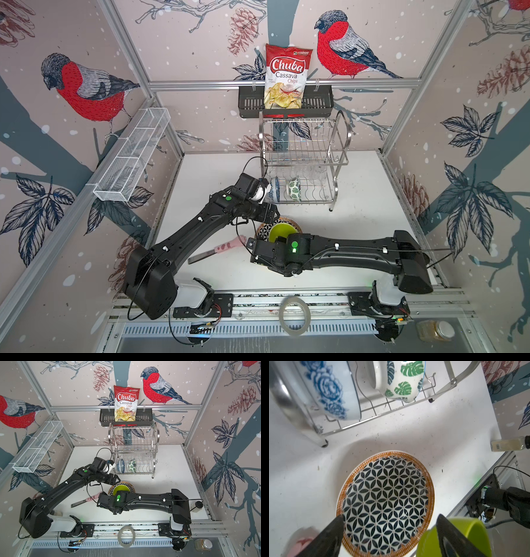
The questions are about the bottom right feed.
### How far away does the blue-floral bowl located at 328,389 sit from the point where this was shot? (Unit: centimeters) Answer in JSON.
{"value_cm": 9.7}

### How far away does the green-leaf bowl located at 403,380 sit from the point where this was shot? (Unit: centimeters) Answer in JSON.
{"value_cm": 14.5}

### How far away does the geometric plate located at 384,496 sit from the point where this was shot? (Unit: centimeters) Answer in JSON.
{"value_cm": 23.7}

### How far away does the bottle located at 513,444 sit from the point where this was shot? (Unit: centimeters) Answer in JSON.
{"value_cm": 43.5}

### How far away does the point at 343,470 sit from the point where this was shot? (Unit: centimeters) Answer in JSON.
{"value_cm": 21.7}

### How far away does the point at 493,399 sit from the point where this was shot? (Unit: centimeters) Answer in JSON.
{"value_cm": 55.5}

